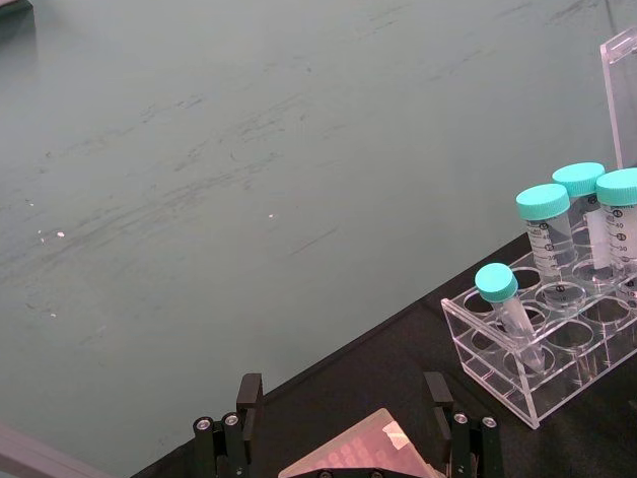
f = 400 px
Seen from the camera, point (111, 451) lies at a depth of 28.9 in.
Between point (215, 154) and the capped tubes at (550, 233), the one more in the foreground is the capped tubes at (550, 233).
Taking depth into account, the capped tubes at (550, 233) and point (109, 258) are 25.3 in apart.
